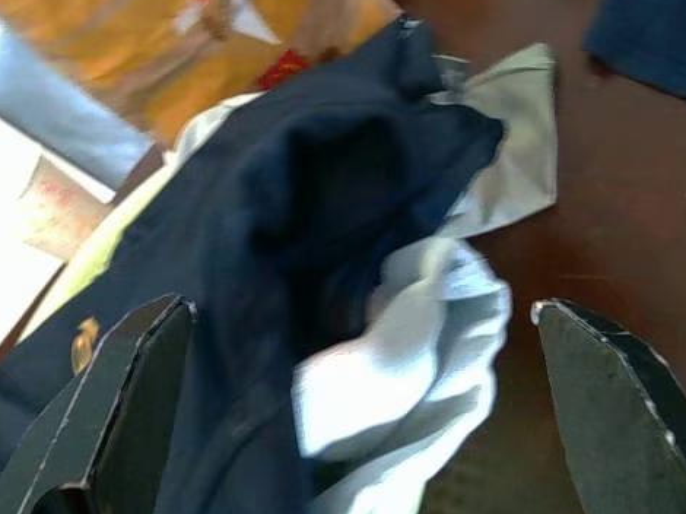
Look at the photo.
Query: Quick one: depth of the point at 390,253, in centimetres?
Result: 20.3 cm
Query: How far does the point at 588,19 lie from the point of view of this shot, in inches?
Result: 12.2 in
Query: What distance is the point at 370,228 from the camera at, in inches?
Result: 7.6 in
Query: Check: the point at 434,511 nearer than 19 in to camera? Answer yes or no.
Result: yes
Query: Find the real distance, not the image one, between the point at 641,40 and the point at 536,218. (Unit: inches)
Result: 3.8 in
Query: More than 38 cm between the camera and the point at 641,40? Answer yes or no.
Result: no
